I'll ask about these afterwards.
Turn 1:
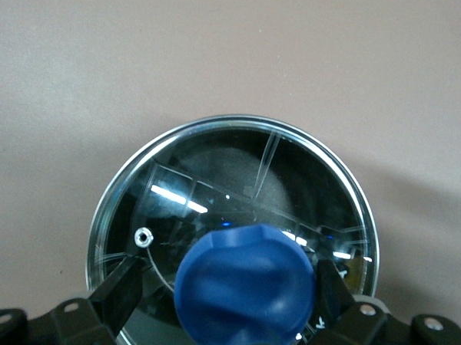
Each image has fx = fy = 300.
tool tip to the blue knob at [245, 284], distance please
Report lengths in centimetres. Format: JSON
{"answer_cm": 3.6}

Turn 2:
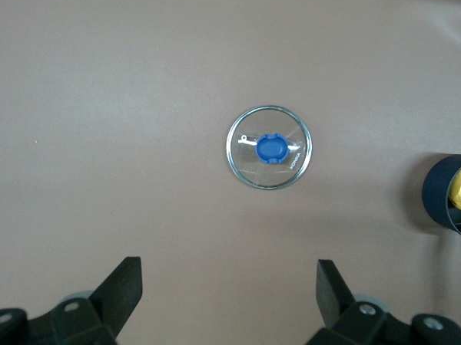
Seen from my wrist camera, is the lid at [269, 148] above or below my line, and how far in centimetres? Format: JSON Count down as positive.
{"down_cm": -5.7}

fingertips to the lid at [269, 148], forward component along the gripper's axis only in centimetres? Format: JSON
{"answer_cm": 40.0}

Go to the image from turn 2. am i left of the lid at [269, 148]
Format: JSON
{"answer": true}

